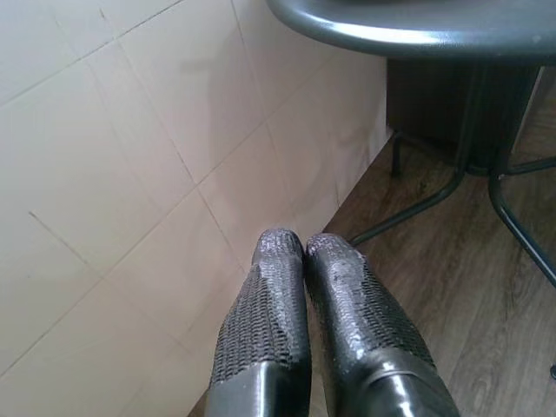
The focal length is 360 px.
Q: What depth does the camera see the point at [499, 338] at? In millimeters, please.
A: 705
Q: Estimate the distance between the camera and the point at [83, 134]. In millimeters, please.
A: 387
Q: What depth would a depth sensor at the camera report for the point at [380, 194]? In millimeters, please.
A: 1010
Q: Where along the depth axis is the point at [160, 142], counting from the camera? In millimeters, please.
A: 469
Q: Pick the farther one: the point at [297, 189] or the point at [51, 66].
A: point at [297, 189]
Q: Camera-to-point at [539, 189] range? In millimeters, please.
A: 912
